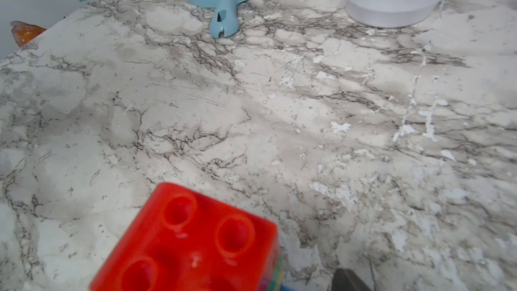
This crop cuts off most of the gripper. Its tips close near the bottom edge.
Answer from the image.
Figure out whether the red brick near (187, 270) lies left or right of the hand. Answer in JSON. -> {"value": "left"}
